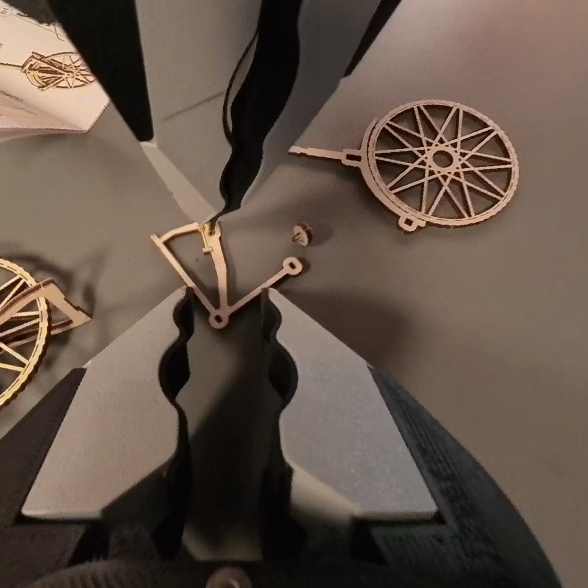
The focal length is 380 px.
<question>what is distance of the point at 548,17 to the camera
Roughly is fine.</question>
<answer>Roughly 0.24 m</answer>
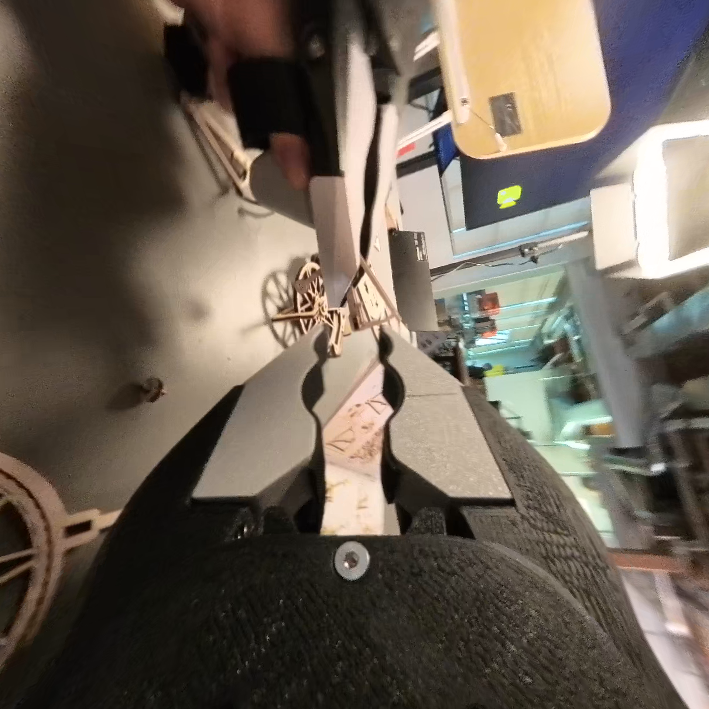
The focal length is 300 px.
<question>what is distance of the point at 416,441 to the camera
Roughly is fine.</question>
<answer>Roughly 0.08 m</answer>
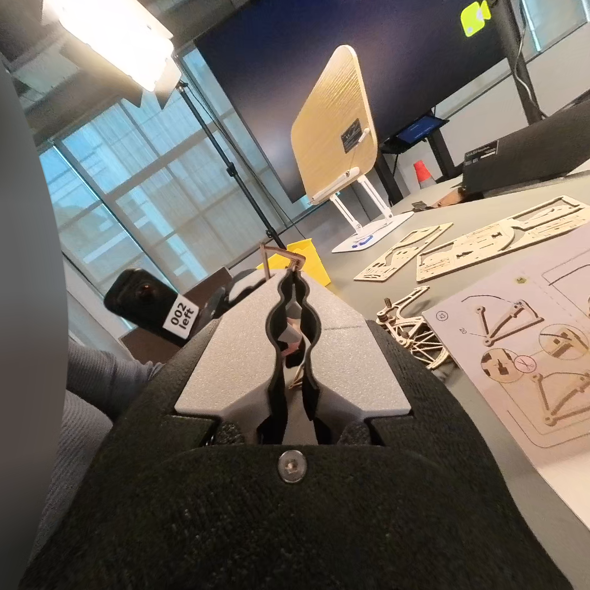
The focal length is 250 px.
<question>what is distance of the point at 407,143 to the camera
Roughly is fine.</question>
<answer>Roughly 1.45 m</answer>
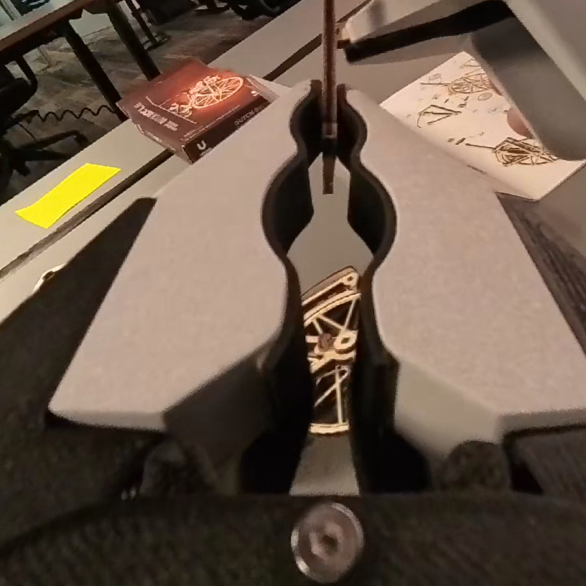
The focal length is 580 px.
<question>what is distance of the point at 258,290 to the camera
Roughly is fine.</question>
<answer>Roughly 0.08 m</answer>
